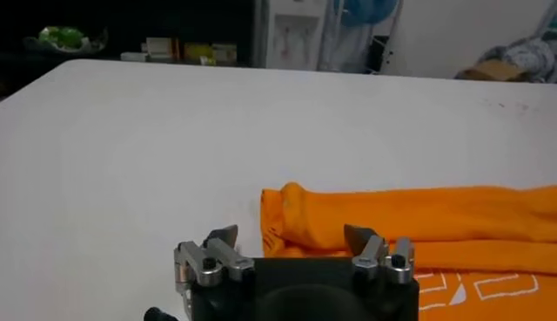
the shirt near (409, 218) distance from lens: 0.278 meters
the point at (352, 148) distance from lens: 0.377 meters
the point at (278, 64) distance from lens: 1.590 meters
